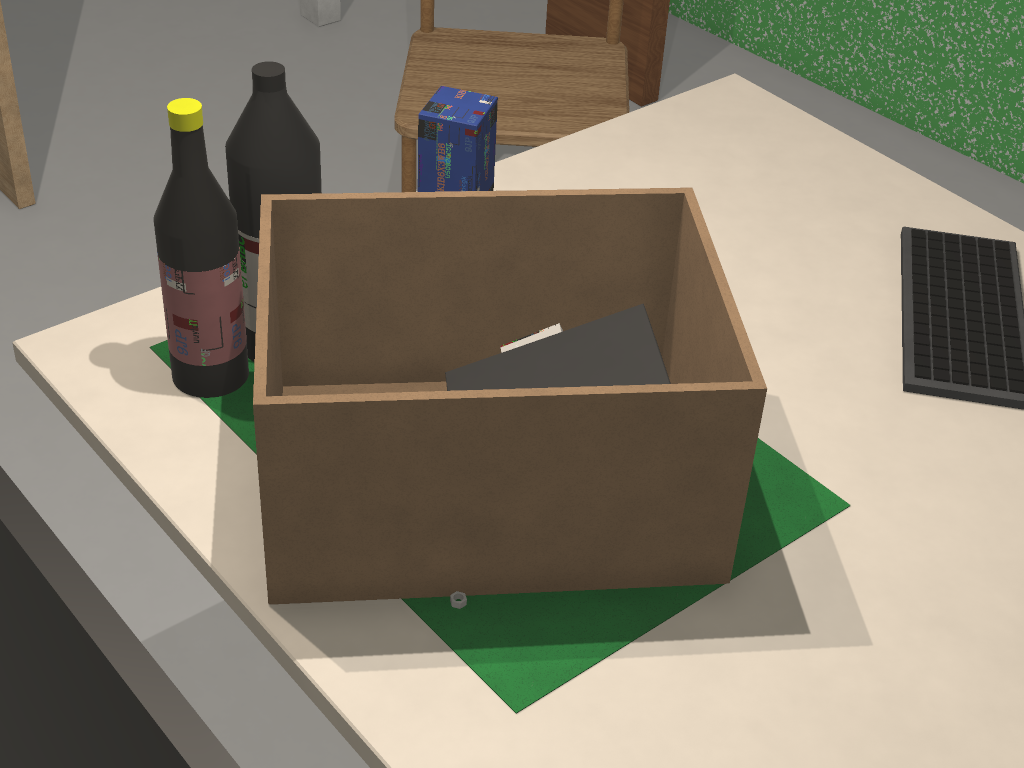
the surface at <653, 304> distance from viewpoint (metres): 1.51
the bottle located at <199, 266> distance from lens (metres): 1.41
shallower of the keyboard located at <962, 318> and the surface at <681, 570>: surface at <681, 570>
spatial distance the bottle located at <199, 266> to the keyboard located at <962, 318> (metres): 0.81
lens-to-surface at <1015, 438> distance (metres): 1.52
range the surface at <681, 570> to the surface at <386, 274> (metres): 0.40
